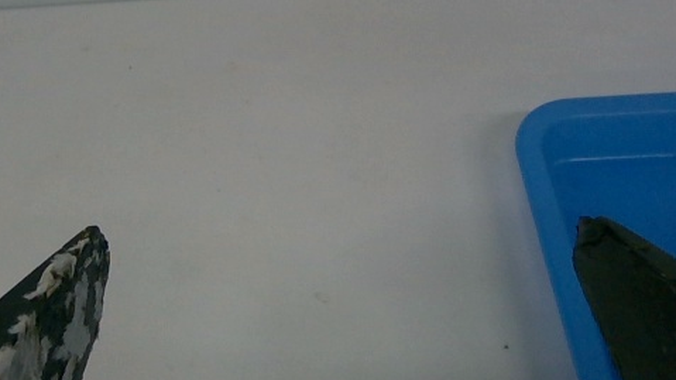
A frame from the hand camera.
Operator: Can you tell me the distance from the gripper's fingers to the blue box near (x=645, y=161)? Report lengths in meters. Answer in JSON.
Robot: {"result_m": 0.285}
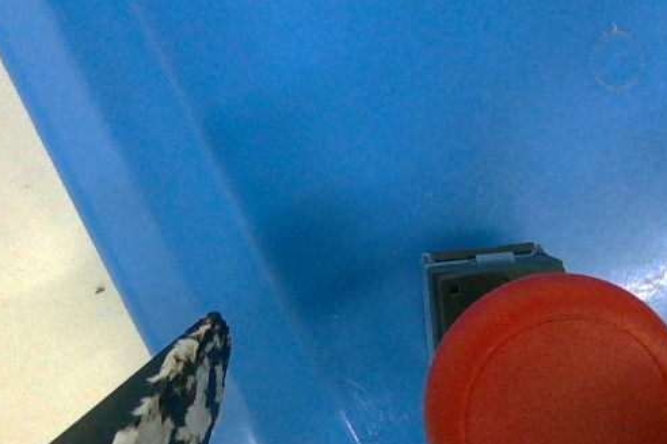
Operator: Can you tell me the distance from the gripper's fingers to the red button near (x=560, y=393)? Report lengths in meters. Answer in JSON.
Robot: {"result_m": 0.029}
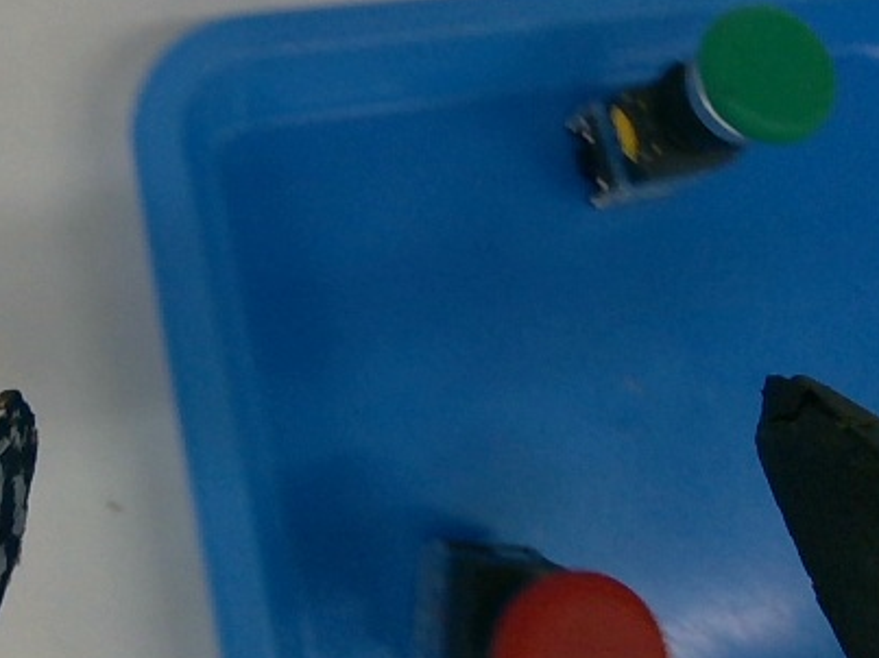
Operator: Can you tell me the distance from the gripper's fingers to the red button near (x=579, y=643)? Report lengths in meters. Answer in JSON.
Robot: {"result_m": 0.103}
